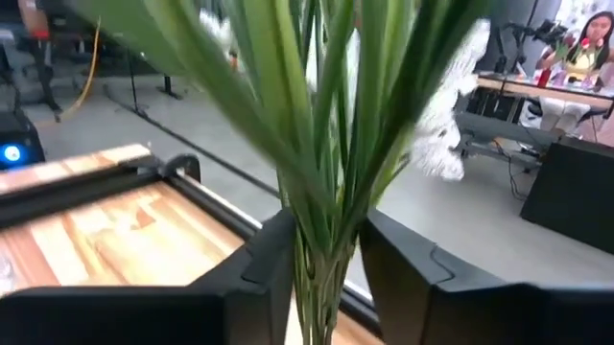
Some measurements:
Measured from the camera, pixel (317,207) is 9.5 centimetres away.
The vector from pixel (317,207) to pixel (22,257) has a length of 43.2 centimetres.
Along the camera's viewing axis, pixel (515,84) is 221.3 centimetres out.
